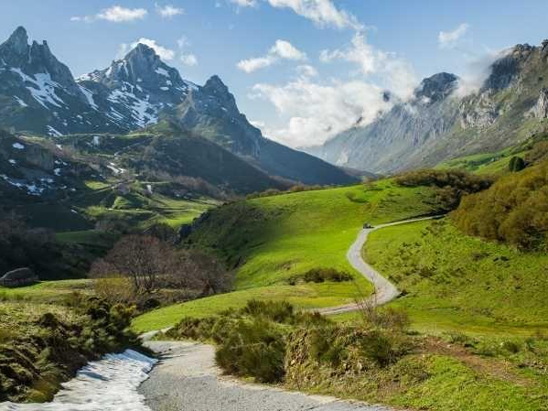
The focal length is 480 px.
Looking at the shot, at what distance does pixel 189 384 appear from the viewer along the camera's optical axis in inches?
816

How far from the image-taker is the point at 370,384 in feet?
51.3

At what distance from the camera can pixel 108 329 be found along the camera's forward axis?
28.8 m

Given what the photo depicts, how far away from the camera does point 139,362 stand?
27012 mm

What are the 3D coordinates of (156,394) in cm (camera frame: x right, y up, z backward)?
(-462, -744, -1891)

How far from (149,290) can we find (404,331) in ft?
196

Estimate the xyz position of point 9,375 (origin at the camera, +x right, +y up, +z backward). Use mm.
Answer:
(-8295, -5340, -14921)

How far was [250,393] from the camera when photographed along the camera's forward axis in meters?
17.9

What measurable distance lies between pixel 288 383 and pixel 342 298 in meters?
33.8

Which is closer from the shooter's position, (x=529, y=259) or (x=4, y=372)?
(x=4, y=372)

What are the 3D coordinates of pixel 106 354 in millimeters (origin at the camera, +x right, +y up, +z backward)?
(-8862, -7894, -25293)

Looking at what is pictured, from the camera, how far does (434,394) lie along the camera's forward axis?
13563 millimetres

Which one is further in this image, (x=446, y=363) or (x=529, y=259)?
(x=529, y=259)

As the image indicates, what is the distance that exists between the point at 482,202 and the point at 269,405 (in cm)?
3840

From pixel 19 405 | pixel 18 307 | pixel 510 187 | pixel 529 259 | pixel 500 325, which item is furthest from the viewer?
pixel 510 187

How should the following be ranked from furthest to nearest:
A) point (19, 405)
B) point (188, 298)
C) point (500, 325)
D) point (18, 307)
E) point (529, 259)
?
point (188, 298), point (529, 259), point (500, 325), point (18, 307), point (19, 405)

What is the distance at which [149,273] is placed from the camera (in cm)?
7530

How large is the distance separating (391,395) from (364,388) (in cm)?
132

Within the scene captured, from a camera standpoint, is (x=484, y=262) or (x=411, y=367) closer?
(x=411, y=367)

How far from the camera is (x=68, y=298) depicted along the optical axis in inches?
1457

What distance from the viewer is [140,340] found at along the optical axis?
33.4m

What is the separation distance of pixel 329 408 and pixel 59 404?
8.28 metres

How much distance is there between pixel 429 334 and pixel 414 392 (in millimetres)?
5392
